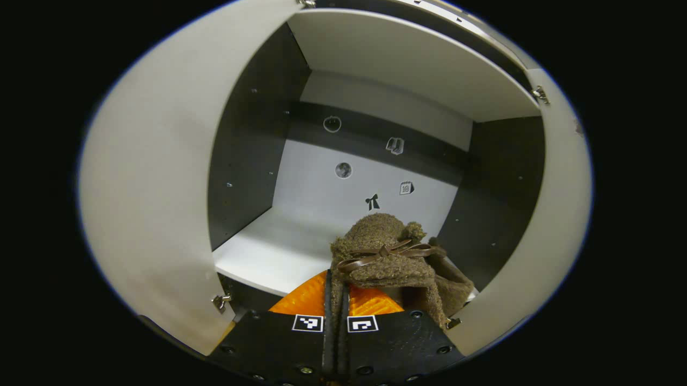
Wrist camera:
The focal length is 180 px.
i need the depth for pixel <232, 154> Depth: 189 millimetres.
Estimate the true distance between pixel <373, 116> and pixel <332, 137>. Close to 110 millimetres.
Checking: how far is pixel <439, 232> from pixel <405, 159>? That's roughly 261 millimetres.
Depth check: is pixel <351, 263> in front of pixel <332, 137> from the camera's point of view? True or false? true
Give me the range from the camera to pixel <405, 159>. That's 387 millimetres.
